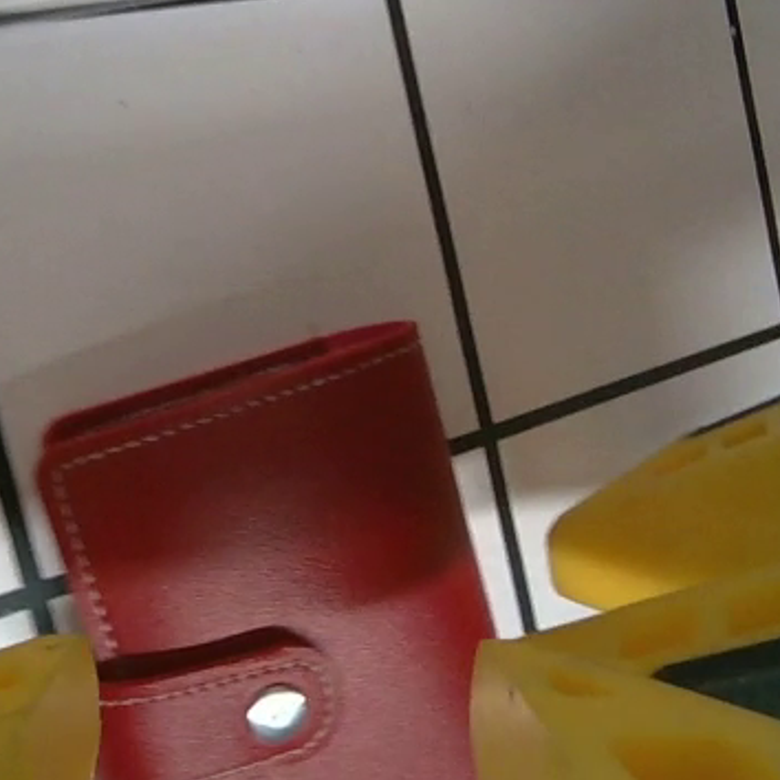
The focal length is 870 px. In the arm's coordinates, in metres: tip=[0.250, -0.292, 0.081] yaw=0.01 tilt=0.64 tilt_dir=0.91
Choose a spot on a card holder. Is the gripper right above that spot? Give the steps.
Card holder: pixel (265, 558)
Spot straight below the gripper: (144, 578)
Offset right in the image ≈ 0.020 m
Offset up in the image ≈ 0.002 m
Image right, in the arm's axes = (cos(yaw), sin(yaw)) = (cos(0.01), sin(0.01)) = (1.000, 0.010)
Image up, in the arm's axes = (-sin(yaw), cos(yaw)) = (-0.010, 1.000)
Move = offset right · image right + offset up · image up = 0.020 · (1.000, 0.010) + 0.002 · (-0.010, 1.000) = (0.020, 0.002) m
New position = tip + move = (0.250, -0.292) + (0.020, 0.002) = (0.270, -0.290) m
Distance to move = √(0.020² + 0.002²) = 0.02010 m
Lined up (within 0.02 m)? 0.02010 ≥ 0.02, so no
